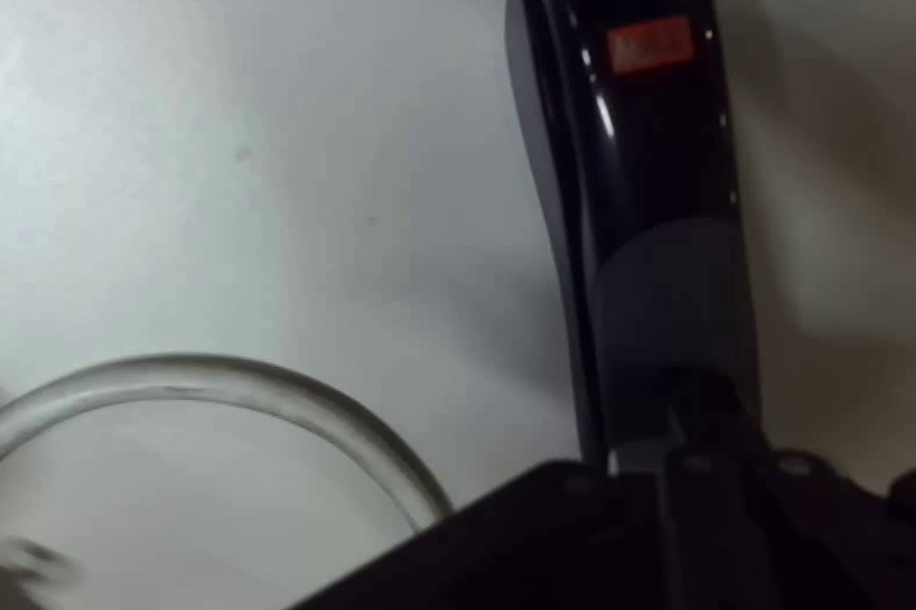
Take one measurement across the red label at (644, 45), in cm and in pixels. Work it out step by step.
True size ≈ 1.6 cm
Endpoints: (609, 53), (692, 36)
Size in the image = √((692 − 609)² + (53 − 36)²) = 85 px
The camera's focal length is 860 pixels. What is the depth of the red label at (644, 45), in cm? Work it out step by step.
Distance from the camera = focal length × true size / size in the image = 860 × 1.6 / 85 = 16.2 cm
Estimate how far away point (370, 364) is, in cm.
20.4
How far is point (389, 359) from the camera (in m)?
0.204
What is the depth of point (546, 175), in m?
0.175
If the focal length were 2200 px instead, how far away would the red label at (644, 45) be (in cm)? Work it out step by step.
Distance from the camera = focal length × true size / size in the image = 2200 × 1.6 / 85 = 41.4 cm
